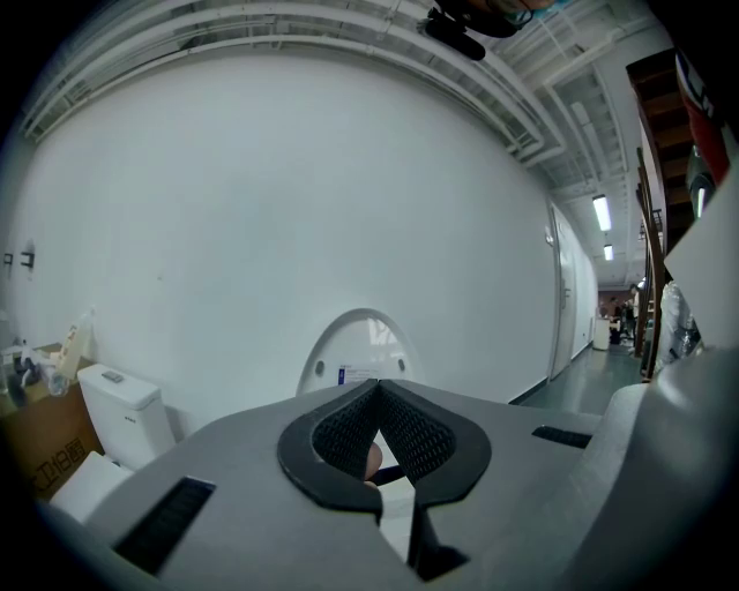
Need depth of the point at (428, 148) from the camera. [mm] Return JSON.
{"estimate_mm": 752}

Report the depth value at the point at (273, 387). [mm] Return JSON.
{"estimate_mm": 506}

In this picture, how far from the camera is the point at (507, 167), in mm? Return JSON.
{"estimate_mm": 1057}

